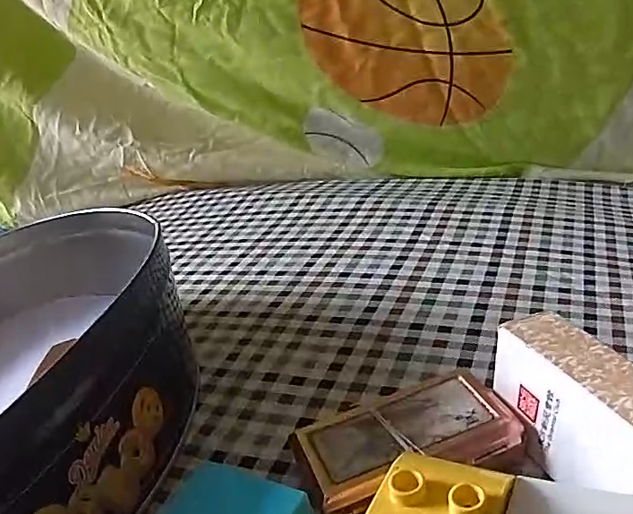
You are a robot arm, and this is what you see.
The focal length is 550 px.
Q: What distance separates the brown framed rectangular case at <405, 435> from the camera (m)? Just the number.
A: 0.173
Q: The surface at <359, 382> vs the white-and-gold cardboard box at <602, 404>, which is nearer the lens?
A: white-and-gold cardboard box at <602, 404>
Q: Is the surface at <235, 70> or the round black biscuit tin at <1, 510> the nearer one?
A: round black biscuit tin at <1, 510>
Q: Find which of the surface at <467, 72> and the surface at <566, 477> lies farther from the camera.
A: surface at <467, 72>
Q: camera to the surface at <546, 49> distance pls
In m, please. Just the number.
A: 0.364
